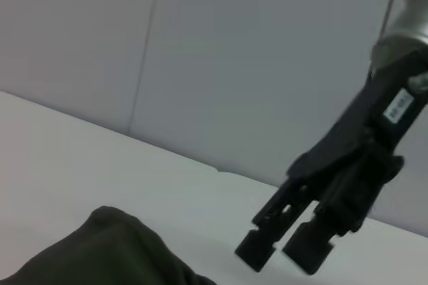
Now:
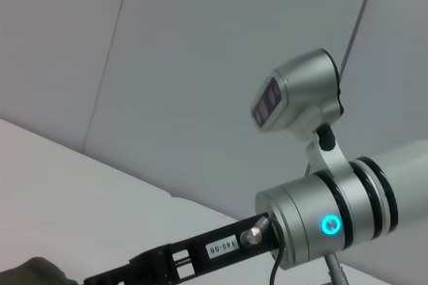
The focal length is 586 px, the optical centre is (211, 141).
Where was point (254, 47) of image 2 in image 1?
[291, 19]
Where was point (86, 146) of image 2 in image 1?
[132, 129]
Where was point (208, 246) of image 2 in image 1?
moved
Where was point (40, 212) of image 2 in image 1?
[98, 194]
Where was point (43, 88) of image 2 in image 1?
[87, 75]
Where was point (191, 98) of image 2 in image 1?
[231, 75]
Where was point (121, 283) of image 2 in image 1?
moved
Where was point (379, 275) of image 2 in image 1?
out of view
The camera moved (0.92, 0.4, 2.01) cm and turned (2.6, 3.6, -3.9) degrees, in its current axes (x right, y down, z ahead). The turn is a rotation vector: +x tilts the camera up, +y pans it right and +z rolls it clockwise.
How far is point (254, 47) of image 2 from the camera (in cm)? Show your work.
Same point in image 1: (291, 19)
Lens distortion: small
Without the rotation = (291, 19) rotated by (-2.6, -3.6, 3.9) degrees = (260, 52)
Disparity in x = 260 - 254 = 6 px, too small to triangulate
Depth by eye ~ 85.3 cm
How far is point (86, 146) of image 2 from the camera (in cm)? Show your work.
Same point in image 1: (132, 129)
Lens distortion: small
Without the rotation = (132, 129) rotated by (-2.6, -3.6, 3.9) degrees = (94, 149)
Disparity in x = 94 - 86 = 8 px, too small to triangulate
Depth by eye ~ 97.7 cm
